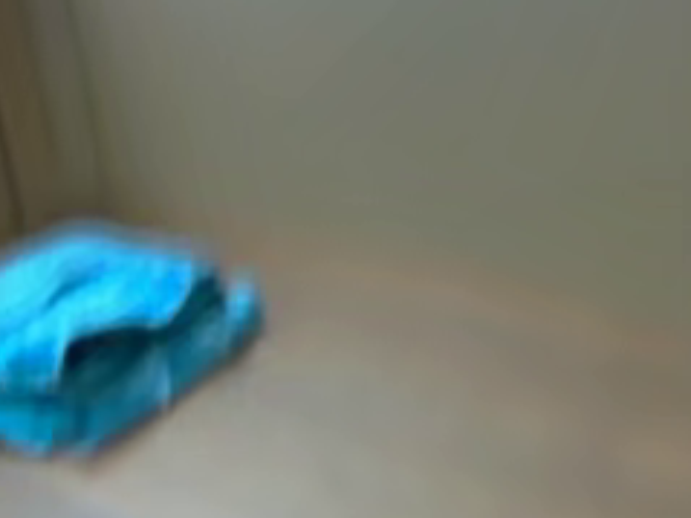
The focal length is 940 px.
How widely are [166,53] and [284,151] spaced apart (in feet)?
0.566

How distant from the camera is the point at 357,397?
0.653m

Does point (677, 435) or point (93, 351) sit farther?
point (93, 351)

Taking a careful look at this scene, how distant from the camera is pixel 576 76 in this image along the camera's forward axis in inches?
26.11

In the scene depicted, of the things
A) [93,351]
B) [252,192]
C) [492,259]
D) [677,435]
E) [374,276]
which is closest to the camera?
[677,435]

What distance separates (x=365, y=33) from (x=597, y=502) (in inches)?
17.26

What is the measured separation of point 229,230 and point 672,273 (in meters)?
0.482

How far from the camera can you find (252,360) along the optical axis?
0.724 meters

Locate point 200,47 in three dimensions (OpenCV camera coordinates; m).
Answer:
(-0.134, -0.202, 0.936)

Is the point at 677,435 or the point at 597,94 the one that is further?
the point at 597,94

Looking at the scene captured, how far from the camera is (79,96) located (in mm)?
1099

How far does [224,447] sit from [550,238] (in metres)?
0.300

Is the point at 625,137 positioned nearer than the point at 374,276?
Yes

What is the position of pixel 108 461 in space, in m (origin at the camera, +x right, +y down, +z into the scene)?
(-0.149, 0.130, 0.614)

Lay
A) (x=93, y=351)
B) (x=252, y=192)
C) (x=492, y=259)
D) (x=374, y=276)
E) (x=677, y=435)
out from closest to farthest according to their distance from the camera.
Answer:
1. (x=677, y=435)
2. (x=93, y=351)
3. (x=492, y=259)
4. (x=374, y=276)
5. (x=252, y=192)

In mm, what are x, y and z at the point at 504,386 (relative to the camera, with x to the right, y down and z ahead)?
(113, 89, 647)

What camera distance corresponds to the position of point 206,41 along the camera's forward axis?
92.8 centimetres

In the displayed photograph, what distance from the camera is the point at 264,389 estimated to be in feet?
2.230

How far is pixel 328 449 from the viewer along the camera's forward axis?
59.9cm

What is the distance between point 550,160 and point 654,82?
0.108m

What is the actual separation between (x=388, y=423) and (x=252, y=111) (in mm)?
405

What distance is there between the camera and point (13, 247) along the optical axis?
40.36 inches

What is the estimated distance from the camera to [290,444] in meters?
0.611
